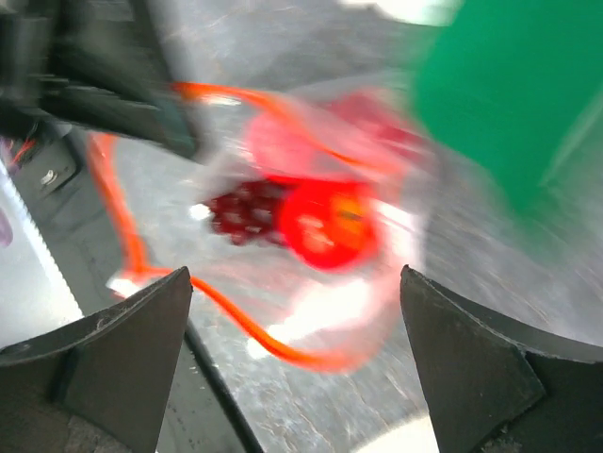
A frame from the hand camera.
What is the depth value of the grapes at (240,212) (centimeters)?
approx. 31.9 centimeters
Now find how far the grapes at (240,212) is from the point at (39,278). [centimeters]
approx. 34.8 centimeters
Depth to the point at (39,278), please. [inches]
approx. 19.1 inches
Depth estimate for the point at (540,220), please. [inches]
approx. 13.2 inches
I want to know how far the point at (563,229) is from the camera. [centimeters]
approx. 33.2 centimeters
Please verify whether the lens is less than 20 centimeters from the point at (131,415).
yes
